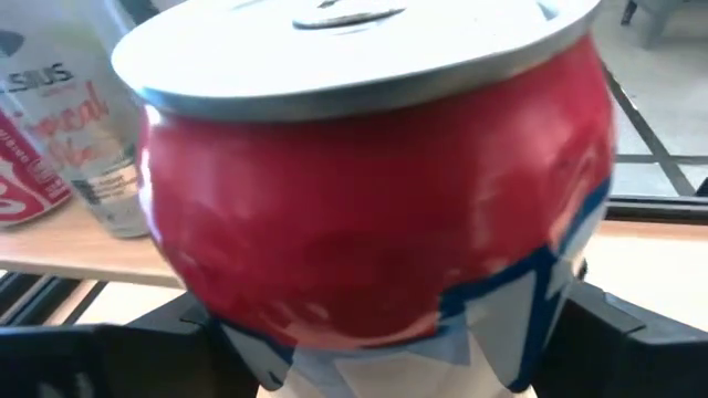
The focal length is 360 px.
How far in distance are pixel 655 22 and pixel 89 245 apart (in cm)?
337.6

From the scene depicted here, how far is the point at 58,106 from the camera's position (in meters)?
0.159

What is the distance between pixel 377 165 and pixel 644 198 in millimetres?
437

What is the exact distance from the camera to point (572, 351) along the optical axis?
0.232ft

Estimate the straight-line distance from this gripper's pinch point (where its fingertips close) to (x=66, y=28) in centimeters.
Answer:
16.9

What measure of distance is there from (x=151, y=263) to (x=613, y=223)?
1.382ft

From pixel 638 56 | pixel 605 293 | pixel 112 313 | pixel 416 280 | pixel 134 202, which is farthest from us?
pixel 638 56

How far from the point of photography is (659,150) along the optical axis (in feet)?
5.698

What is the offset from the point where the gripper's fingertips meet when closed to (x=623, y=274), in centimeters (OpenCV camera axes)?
(23.3, 5.0, 21.7)

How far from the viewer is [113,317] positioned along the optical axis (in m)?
0.356

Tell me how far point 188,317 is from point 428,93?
0.053 m

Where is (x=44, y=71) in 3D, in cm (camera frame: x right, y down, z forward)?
(-13.3, -5.4, 15.0)

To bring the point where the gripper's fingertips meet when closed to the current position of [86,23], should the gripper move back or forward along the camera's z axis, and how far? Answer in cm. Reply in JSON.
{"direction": "forward", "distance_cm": 4.8}

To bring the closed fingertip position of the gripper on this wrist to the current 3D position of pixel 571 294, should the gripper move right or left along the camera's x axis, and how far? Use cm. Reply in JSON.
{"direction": "right", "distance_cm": 3.3}

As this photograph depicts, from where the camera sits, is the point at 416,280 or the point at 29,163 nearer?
the point at 416,280

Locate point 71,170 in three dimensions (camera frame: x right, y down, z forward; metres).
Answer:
(-0.145, -0.015, 0.177)

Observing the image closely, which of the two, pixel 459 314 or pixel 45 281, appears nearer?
pixel 459 314

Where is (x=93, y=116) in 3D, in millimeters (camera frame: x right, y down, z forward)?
(-127, -40, 169)

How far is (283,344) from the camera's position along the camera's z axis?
61 millimetres

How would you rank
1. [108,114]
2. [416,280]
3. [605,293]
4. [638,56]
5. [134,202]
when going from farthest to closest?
[638,56]
[134,202]
[108,114]
[605,293]
[416,280]

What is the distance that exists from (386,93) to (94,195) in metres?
0.202

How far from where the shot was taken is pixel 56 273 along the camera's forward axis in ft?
0.691

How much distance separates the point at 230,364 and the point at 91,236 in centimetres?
21.5

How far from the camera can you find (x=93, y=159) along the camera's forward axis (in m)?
0.178

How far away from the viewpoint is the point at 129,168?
0.189 metres

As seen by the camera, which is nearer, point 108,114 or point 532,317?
point 532,317

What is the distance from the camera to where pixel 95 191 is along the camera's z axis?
0.610ft
